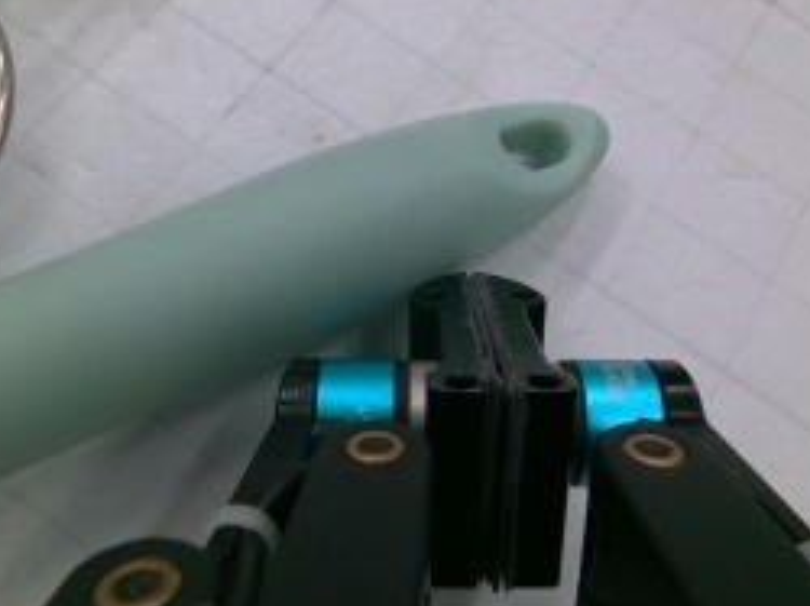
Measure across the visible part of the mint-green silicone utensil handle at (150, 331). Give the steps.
Physical span ≈ 2.5 cm
Edges: (110, 239), (182, 405)
Apparent span = √((182 − 110)² + (405 − 239)²) = 181 px
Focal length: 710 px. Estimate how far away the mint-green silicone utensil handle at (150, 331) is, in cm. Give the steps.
Distance from the camera = focal length × physical span / apparent span = 710 × 2.5 / 181 = 9.8 cm
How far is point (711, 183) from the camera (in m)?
0.131
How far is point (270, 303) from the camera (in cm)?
9.7
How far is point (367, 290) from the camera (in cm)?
10.0
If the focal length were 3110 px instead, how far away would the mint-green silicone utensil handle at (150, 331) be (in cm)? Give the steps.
Distance from the camera = focal length × physical span / apparent span = 3110 × 2.5 / 181 = 43.0 cm
